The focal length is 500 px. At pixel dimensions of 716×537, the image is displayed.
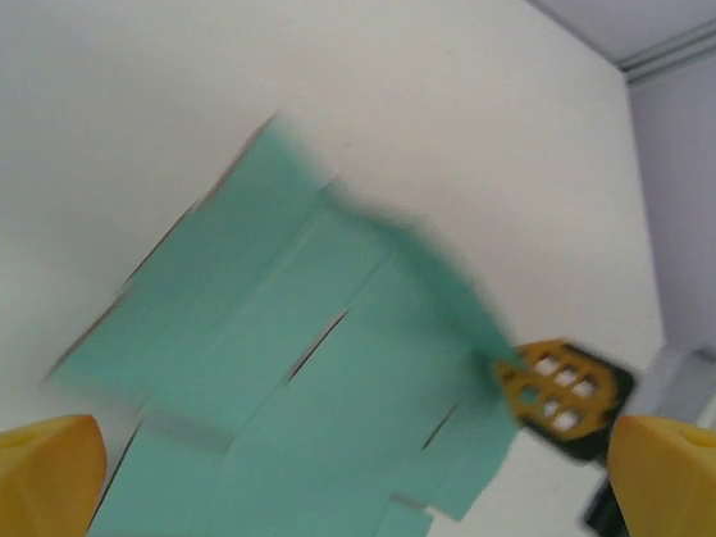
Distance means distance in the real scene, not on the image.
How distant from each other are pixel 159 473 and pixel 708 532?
21.9 centimetres

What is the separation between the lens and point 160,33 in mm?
257

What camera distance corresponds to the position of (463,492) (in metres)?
0.358

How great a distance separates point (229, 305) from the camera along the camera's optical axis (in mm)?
263

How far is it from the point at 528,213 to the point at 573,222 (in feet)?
0.286

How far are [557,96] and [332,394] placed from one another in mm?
434

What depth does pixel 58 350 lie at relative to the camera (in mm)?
210

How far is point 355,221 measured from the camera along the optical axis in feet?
1.067

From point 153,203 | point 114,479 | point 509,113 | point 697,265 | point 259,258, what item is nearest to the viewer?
point 114,479

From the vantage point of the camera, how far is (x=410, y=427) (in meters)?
0.331

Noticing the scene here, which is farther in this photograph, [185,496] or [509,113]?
[509,113]

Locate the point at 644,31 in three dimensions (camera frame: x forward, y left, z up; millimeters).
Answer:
(638, -372, 307)

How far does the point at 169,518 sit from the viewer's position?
0.230 metres

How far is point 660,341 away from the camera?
637 millimetres

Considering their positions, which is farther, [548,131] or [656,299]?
[656,299]

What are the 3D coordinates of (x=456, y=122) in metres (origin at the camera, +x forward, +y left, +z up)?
(0.417, -0.083, 0.122)

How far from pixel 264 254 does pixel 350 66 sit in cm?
15.5

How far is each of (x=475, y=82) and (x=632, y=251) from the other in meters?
0.326

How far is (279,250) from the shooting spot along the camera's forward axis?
0.939 feet

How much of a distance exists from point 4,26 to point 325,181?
0.177 metres

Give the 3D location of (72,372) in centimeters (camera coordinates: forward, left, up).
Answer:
(21.2, 12.1, -4.4)

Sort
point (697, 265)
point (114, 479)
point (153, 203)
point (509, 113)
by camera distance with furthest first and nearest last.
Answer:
point (697, 265) > point (509, 113) > point (153, 203) > point (114, 479)

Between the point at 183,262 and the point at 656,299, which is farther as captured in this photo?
the point at 656,299
